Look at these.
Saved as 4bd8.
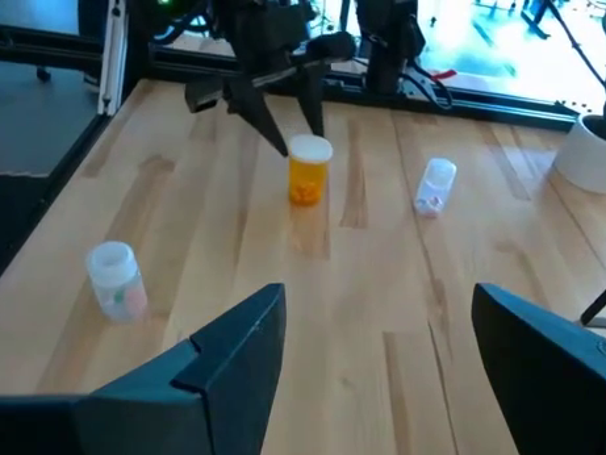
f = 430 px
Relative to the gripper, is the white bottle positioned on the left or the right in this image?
Left.
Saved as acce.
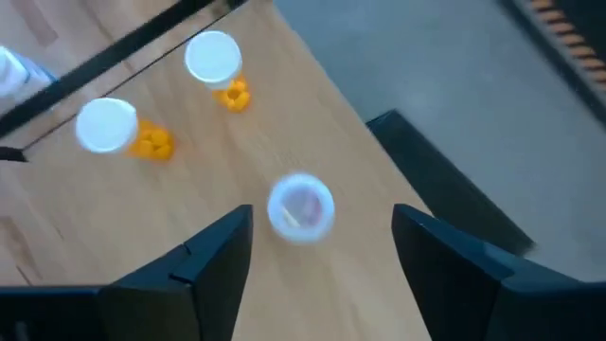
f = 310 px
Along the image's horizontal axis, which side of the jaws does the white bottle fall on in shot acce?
Left.
